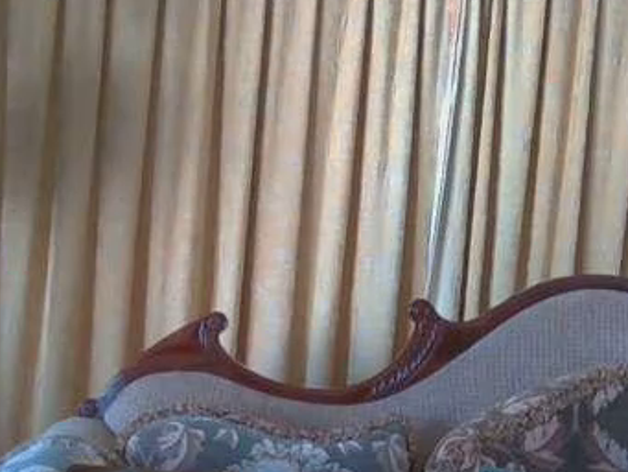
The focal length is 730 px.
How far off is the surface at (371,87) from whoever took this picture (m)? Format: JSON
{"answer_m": 2.54}

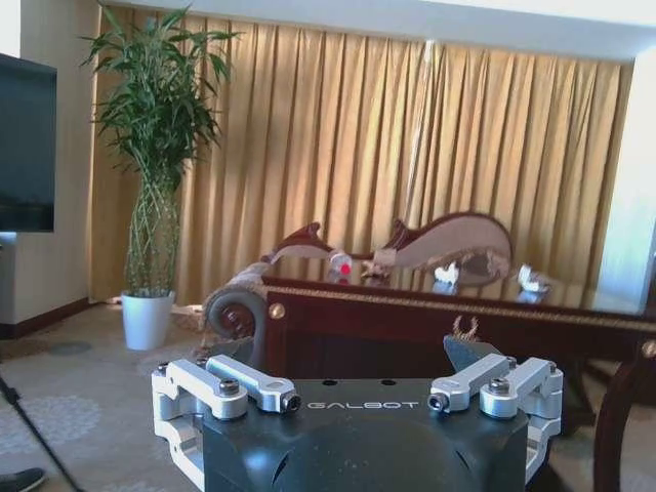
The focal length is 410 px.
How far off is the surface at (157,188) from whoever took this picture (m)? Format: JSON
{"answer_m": 2.50}

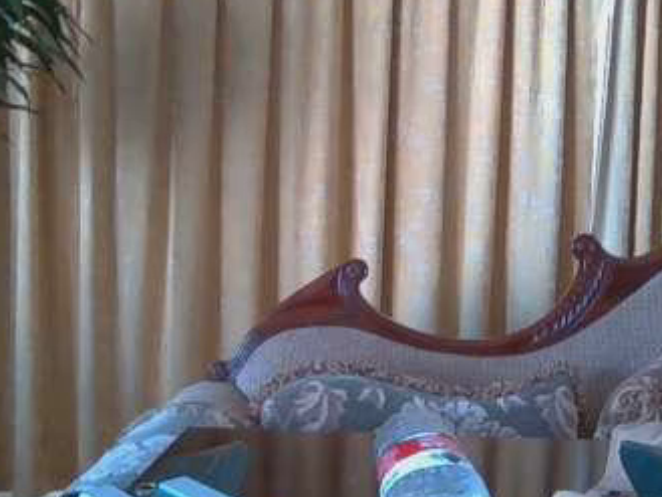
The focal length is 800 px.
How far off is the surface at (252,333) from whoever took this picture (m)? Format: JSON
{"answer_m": 1.92}

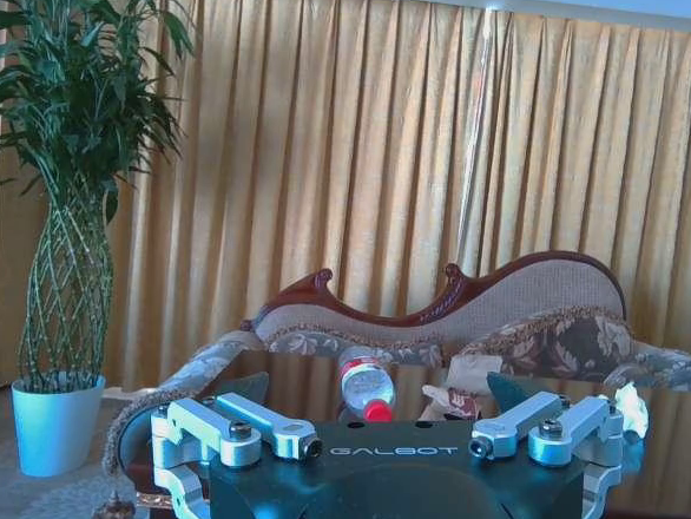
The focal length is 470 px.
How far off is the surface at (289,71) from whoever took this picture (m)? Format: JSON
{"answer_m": 2.53}

